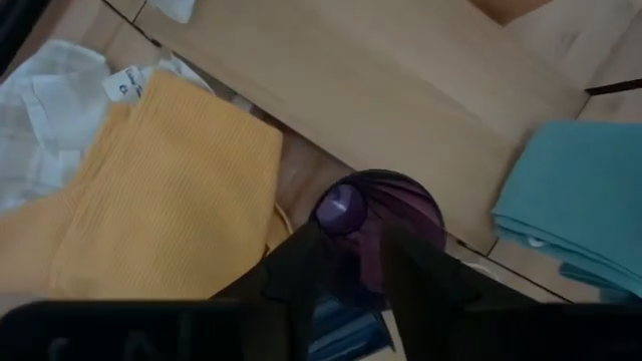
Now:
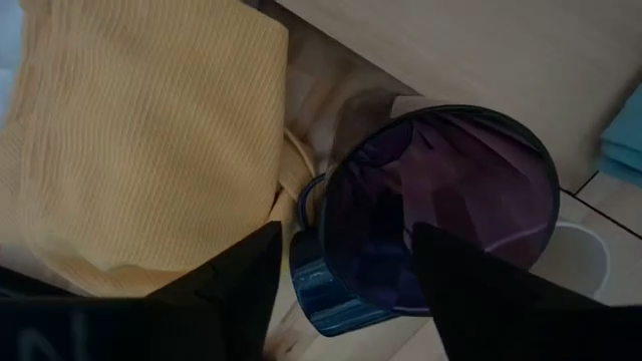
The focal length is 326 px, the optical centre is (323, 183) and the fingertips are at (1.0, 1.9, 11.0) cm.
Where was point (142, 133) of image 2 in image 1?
[173, 197]
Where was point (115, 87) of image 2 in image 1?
[161, 164]
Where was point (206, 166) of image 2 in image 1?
[215, 223]
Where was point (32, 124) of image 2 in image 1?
[92, 187]
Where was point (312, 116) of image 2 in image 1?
[293, 197]
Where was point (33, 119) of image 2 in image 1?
[94, 183]
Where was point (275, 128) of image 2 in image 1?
[269, 199]
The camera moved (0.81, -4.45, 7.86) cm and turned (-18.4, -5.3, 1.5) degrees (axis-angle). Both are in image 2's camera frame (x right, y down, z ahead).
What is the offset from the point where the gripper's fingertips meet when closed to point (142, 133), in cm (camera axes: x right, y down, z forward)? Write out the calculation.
Same point in image 1: (173, 197)
Lens distortion: small
Corrected for the turn = (173, 197) rotated by (18.4, 5.3, -1.5) degrees = (203, 95)
Disparity in x = 203 - 142 = 61 px
Pixels from centre = 203 - 323 = -120 px
Depth = (focal length × move right - pixels from centre × move ahead) / disparity = (326 × 0.81 - (-120) × 7.86) / 61 = (264.06 - (-943.2)) / 61 = 1207.26 / 61 = 19.8 cm
Right of the camera = (x - centre x) × depth / focal length = (142 - 323) × 19.8 / 326 = -11.0 cm
Down from the camera = (y - centre y) × depth / focal length = (133 - 183) × 19.8 / 326 = -3.0 cm
From the fingertips = (right, down, depth) - fingertips = (-11.0, -3.0, 19.8) - (1.0, 1.9, 11.0) = (-12.0, -4.9, 8.8) cm
Between the fingers? no
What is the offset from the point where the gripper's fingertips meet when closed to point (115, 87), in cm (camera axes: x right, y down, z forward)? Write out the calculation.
Same point in image 1: (161, 164)
Lens distortion: small
Corrected for the turn = (161, 164) rotated by (18.4, 5.3, -1.5) degrees = (186, 60)
Disparity in x = 186 - 115 = 71 px
Pixels from centre = 186 - 323 = -137 px
Depth = (focal length × move right - pixels from centre × move ahead) / disparity = (326 × 0.81 - (-137) × 7.86) / 71 = (264.06 - (-1076.82)) / 71 = 1340.88 / 71 = 18.9 cm
Right of the camera = (x - centre x) × depth / focal length = (115 - 323) × 18.9 / 326 = -12.1 cm
Down from the camera = (y - centre y) × depth / focal length = (87 - 183) × 18.9 / 326 = -5.6 cm
From the fingertips = (right, down, depth) - fingertips = (-12.1, -5.6, 18.9) - (1.0, 1.9, 11.0) = (-13.1, -7.5, 7.9) cm
Between the fingers? no
